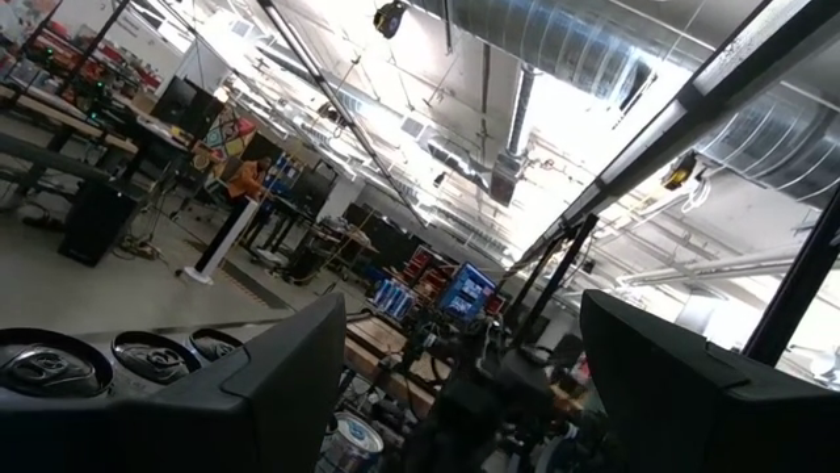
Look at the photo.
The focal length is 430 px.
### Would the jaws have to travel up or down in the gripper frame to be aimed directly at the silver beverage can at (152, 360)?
Move down.

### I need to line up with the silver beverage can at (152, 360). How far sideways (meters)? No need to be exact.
Close to 0.17 m left.

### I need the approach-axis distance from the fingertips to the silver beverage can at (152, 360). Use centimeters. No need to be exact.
11 cm or so.

